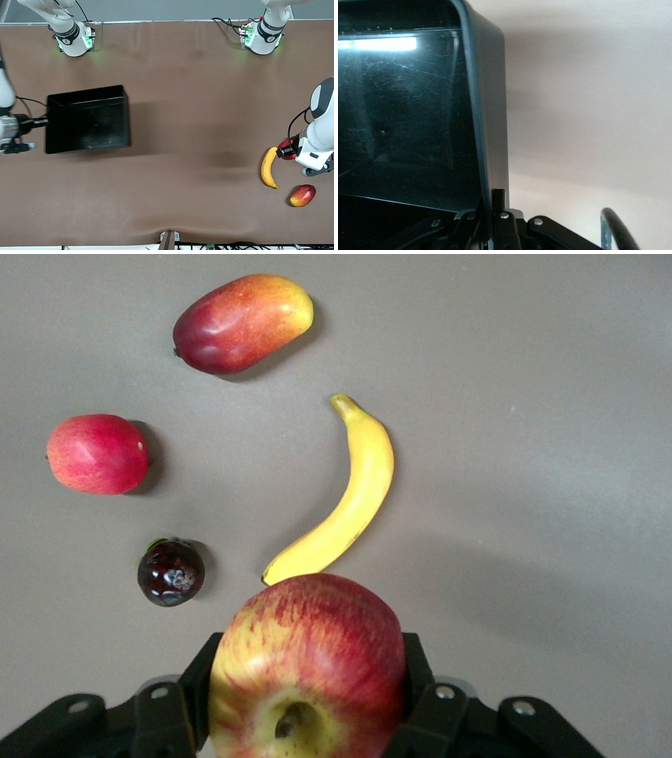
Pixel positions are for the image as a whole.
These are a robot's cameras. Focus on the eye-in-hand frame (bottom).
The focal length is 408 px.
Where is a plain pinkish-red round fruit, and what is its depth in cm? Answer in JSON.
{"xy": [98, 454], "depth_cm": 34.3}
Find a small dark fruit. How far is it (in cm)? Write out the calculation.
Pixel: (170, 572)
Edge pixels: (146, 596), (194, 548)
Apparent size = sqrt((194 - 146)^2 + (596 - 548)^2) = 68 px
Physical size: about 6.1 cm
Distance from the camera = focal length * physical size / apparent size = 408 * 6.1 / 68 = 36.6 cm
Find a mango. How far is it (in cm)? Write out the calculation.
Pixel: (243, 322)
Edge pixels: (183, 359), (299, 286)
Apparent size = sqrt((299 - 183)^2 + (359 - 286)^2) = 137 px
Physical size: about 11.5 cm
Distance from the camera = focal length * physical size / apparent size = 408 * 11.5 / 137 = 34.2 cm
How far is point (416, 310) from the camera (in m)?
0.36
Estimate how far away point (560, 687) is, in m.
0.40
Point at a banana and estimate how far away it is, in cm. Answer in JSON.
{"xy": [350, 491], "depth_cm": 35.7}
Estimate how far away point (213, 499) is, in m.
0.41
